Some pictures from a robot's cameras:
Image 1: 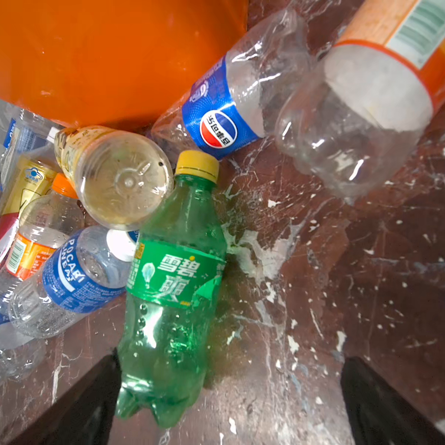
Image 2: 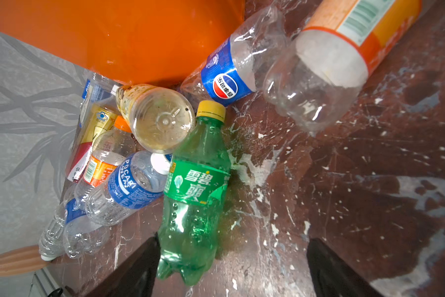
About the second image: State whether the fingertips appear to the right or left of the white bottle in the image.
Right.

